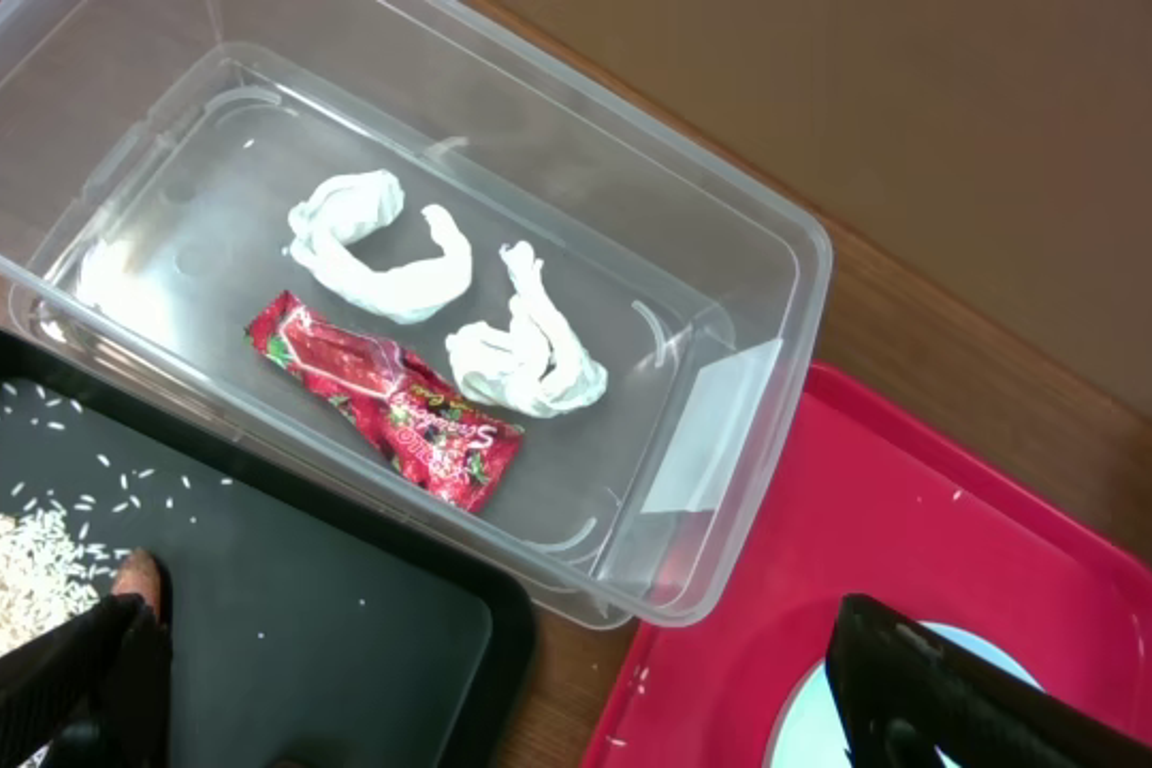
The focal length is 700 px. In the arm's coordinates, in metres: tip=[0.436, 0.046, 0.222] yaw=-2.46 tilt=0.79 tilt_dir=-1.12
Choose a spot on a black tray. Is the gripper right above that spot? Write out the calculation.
Black tray: at (353, 630)
Going straight down, the gripper lands at: (378, 614)
Error right in the picture ≈ -0.011 m
Error up in the picture ≈ -0.007 m
Picture right, in the arm's axes = (cos(yaw), sin(yaw)) = (cos(-2.46), sin(-2.46)) = (-0.777, -0.630)
Picture up, in the arm's axes = (-sin(yaw), cos(yaw)) = (0.630, -0.777)
Move = error right × picture right + error up × picture up = -0.011 × (-0.777, -0.630) + (-0.007) × (0.630, -0.777) = (0.004, 0.012) m
Goal = tip + move = (0.436, 0.046) + (0.004, 0.012) = (0.440, 0.058) m
Distance to move = √(0.004² + 0.012²) = 0.013 m
Lined up (within 0.02 m)? 0.013 < 0.02, so yes
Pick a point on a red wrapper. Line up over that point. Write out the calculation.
Red wrapper: at (442, 440)
Going straight down, the gripper lands at: (378, 614)
Error right in the picture ≈ 0.024 m
Error up in the picture ≈ 0.077 m
Picture right, in the arm's axes = (cos(yaw), sin(yaw)) = (cos(-2.46), sin(-2.46)) = (-0.777, -0.630)
Picture up, in the arm's axes = (-sin(yaw), cos(yaw)) = (0.630, -0.777)
Move = error right × picture right + error up × picture up = 0.024 × (-0.777, -0.630) + 0.077 × (0.630, -0.777) = (0.030, -0.075) m
Goal = tip + move = (0.436, 0.046) + (0.030, -0.075) = (0.466, -0.029) m
Distance to move = √(0.030² + (-0.075)²) = 0.081 m
Lined up before moving (within 0.02 m)? 0.081 ≥ 0.02, so no
